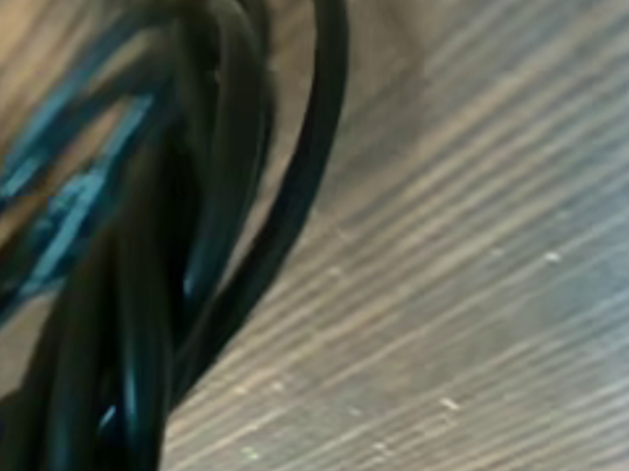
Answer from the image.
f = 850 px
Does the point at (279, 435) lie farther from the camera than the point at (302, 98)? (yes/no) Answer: Yes
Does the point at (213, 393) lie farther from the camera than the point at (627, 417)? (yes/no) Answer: Yes
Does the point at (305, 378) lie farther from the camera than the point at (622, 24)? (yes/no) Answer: Yes
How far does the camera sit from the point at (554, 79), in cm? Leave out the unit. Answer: 14.3
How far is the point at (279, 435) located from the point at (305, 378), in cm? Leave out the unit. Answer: 2.1
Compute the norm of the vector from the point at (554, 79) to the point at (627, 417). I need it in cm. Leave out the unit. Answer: 7.1
